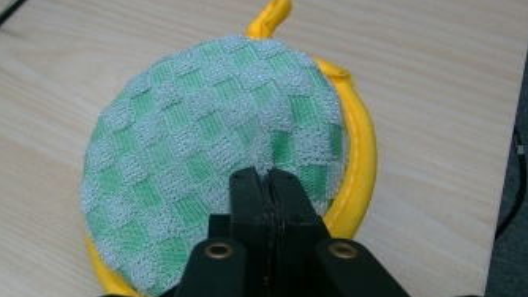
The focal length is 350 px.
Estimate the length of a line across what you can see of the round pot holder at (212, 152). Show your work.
Physical span ≈ 12.8 cm
Edge pixels: (82, 190), (360, 101)
Span in the image = √((360 - 82)² + (190 - 101)²) = 292 px
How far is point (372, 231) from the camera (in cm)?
17.1
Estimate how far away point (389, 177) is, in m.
0.18
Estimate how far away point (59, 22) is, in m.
0.24
